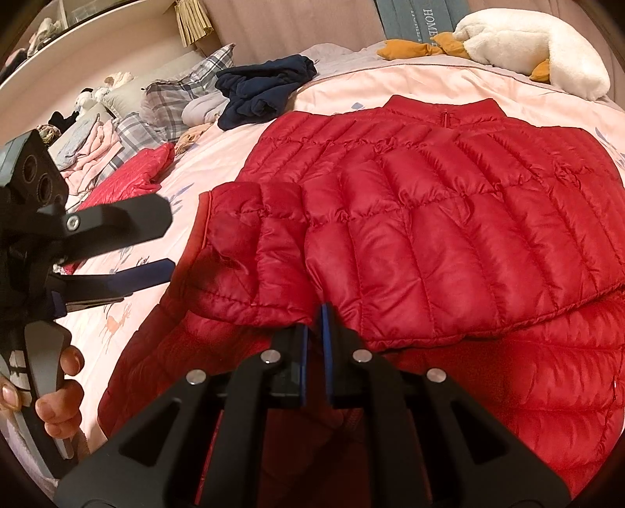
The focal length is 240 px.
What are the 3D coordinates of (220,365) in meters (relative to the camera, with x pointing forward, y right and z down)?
(0.126, -0.056, 0.072)

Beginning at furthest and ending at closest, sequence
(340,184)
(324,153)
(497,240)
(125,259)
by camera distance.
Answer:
(125,259) > (324,153) > (340,184) > (497,240)

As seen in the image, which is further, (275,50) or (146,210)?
(275,50)

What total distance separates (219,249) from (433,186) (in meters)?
0.13

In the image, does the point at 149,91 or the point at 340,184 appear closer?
the point at 340,184

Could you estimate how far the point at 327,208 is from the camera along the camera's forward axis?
0.15 meters

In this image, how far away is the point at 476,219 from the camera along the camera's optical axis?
11.7 cm

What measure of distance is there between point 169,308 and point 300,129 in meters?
0.26

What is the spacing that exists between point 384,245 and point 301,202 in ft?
0.22

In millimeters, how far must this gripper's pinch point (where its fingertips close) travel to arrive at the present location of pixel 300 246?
40

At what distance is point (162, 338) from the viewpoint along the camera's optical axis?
0.523ft

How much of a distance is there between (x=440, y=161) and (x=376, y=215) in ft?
0.24

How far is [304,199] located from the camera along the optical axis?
0.16 meters

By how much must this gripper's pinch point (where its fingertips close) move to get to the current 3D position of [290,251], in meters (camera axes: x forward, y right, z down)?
(0.003, -0.014, -0.034)

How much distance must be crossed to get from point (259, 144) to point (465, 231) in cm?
27.1

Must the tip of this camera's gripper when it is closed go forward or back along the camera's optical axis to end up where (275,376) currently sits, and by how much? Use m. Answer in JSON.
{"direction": "back", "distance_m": 0.058}

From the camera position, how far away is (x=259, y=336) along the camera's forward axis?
0.13 m

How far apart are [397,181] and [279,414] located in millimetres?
153

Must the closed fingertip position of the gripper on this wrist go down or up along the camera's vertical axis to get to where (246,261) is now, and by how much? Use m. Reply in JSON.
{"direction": "up", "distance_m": 0.030}

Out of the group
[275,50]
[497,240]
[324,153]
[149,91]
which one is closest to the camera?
[497,240]

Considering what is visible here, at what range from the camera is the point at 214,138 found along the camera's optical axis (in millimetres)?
636

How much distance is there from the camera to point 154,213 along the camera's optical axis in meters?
0.07

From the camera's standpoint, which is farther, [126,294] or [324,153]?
[324,153]

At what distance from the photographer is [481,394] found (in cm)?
7.5

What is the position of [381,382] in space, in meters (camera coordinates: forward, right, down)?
(0.062, 0.020, 0.041)

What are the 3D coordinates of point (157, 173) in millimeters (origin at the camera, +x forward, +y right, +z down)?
(540, -433, -207)

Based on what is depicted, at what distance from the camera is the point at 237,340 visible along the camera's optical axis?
0.449ft
